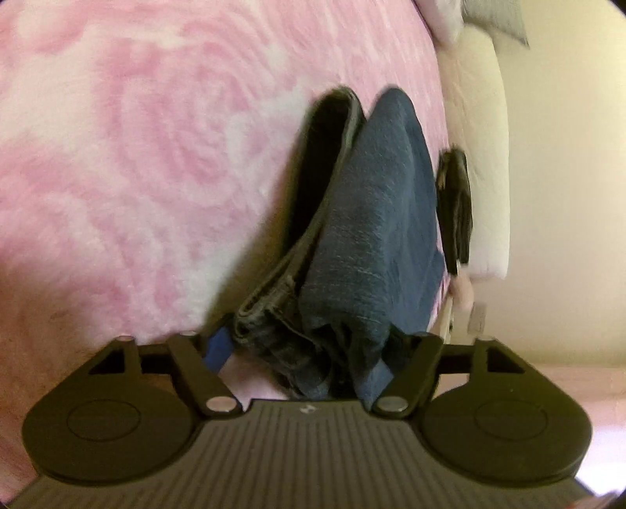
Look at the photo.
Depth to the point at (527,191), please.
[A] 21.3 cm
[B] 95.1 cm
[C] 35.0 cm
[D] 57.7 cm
B
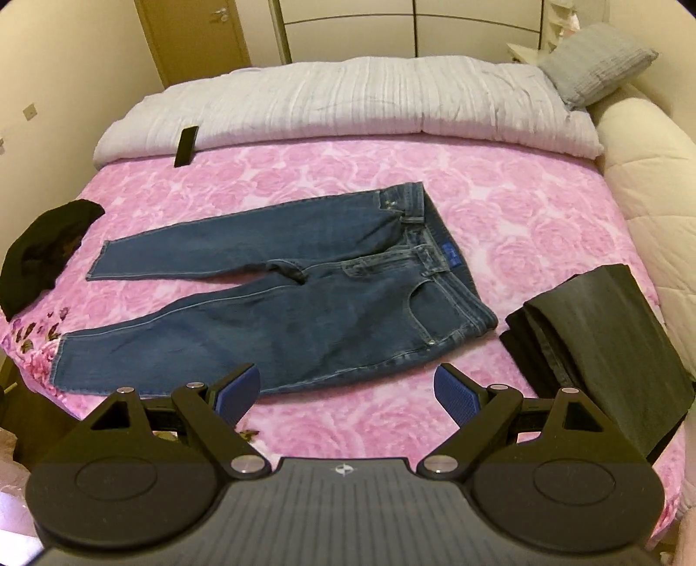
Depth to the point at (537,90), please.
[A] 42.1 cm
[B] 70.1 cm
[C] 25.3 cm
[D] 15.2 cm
B
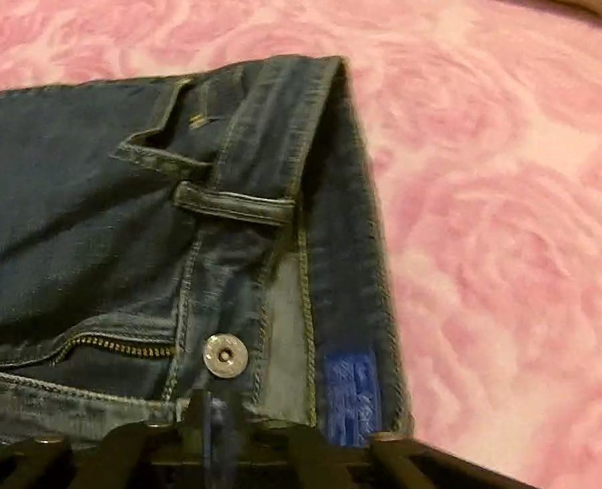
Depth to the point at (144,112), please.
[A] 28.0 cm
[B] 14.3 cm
A
